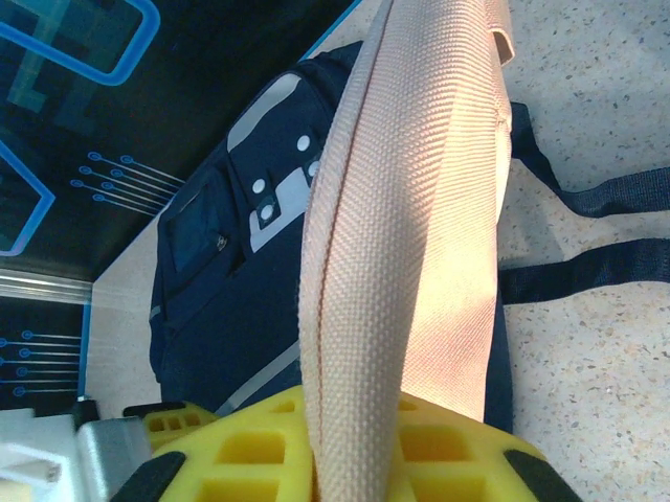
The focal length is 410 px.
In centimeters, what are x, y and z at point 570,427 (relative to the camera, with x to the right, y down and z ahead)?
(13.3, 9.8, 23.1)

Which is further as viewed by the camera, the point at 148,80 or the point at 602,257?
the point at 148,80

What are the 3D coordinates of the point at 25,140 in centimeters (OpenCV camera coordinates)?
(-42.4, -15.6, 55.3)

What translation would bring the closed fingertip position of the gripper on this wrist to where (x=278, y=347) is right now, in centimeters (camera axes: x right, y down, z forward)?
(-4.1, 3.0, 19.2)

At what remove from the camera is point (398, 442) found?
0.065 metres

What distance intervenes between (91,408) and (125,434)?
20 millimetres

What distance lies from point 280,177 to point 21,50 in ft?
1.147

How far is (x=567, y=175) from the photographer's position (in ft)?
0.859

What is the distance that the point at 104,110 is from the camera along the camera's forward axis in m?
0.537

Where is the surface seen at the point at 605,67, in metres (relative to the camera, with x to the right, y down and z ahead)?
(0.173, -0.121, 0.260)

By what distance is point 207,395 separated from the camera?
0.319 metres

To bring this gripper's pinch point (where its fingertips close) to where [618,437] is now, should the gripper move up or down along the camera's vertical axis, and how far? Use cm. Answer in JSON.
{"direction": "down", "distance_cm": 6.3}

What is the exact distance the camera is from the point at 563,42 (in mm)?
283

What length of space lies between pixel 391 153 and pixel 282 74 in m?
0.381

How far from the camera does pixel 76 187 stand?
645 mm

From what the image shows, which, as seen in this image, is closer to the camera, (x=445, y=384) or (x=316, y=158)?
(x=445, y=384)

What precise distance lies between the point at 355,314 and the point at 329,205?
1.9 cm

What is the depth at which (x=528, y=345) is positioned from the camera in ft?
0.841

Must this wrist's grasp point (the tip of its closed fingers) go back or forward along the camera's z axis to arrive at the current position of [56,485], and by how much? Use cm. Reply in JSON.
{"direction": "forward", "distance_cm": 6.7}

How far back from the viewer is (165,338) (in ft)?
1.353

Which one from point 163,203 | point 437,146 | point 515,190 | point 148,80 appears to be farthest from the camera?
point 163,203

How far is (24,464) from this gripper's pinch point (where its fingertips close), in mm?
161

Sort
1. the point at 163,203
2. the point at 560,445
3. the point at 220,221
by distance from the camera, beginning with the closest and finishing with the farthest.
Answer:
1. the point at 560,445
2. the point at 220,221
3. the point at 163,203

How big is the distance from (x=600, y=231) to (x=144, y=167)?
24.24 inches

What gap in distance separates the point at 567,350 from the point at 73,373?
2.989 ft

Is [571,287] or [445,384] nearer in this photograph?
[445,384]

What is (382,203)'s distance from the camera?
0.065 m
